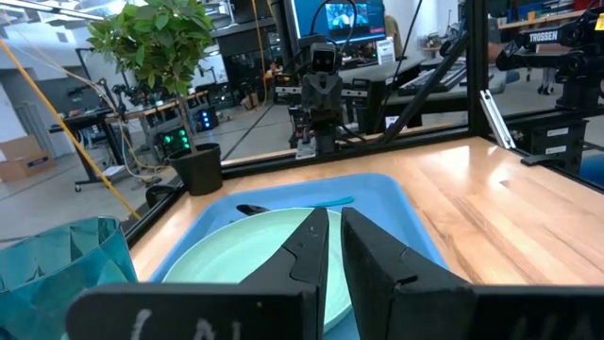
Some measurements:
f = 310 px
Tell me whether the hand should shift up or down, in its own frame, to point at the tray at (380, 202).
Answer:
down
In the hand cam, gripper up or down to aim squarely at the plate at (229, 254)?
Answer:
down
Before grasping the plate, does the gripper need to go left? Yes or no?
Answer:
yes
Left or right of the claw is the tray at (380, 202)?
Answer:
right
